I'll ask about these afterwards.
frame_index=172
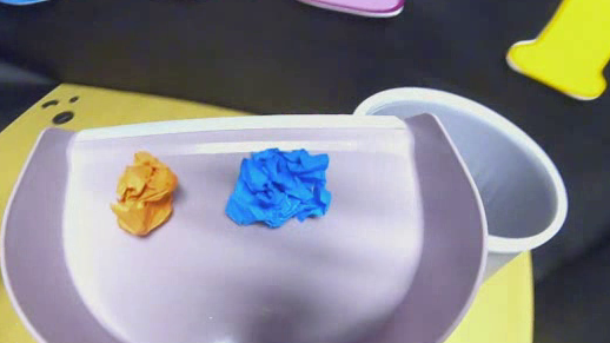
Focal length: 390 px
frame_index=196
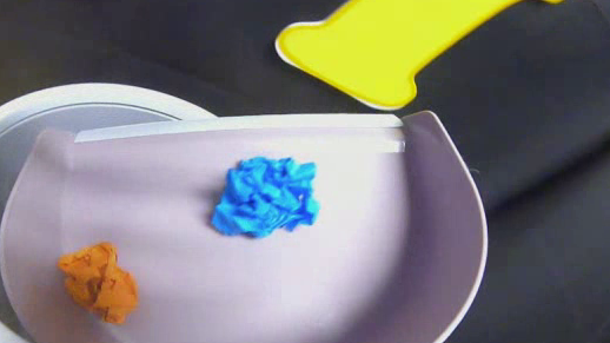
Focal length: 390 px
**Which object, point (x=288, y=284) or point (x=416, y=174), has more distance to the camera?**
Point (x=416, y=174)

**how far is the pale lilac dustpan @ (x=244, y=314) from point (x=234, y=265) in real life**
About 2.5 cm

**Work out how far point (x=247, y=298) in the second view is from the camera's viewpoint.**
About 15.0 cm

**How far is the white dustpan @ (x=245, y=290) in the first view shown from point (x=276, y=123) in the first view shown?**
About 9.3 cm

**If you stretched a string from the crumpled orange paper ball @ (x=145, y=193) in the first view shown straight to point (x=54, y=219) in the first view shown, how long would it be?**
About 5.0 cm

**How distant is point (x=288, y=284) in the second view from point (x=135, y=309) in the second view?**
About 6.9 cm

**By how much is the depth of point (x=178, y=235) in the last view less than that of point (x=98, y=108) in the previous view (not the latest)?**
27.6 cm

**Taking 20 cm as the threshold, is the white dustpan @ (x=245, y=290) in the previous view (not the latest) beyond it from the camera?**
No

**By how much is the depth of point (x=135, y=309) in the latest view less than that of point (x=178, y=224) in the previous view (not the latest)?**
2.2 cm

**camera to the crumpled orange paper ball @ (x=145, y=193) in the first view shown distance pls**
About 15.7 cm

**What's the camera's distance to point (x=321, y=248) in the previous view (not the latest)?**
About 16.3 cm

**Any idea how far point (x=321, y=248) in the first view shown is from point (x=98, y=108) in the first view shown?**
About 41.1 cm

